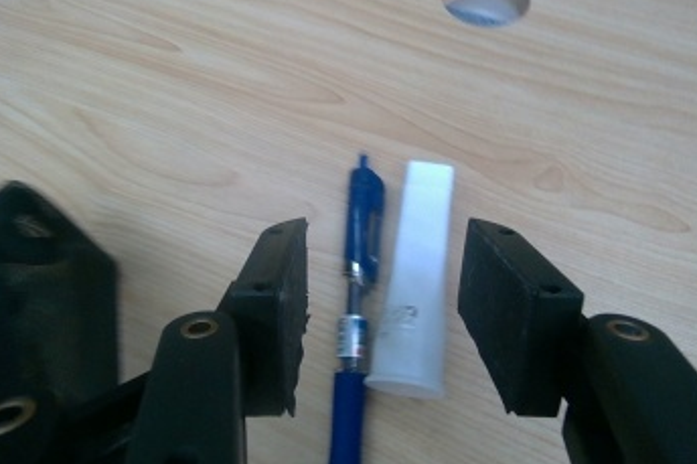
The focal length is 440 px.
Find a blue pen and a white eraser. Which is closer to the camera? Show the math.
Blue pen: pixel (365, 185), depth ~ 18.6 cm
White eraser: pixel (406, 373), depth ~ 13.9 cm
Depths: 13.9 < 18.6
Answer: white eraser
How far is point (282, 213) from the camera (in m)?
0.194
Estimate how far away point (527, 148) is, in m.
0.203
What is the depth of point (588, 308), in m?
0.170
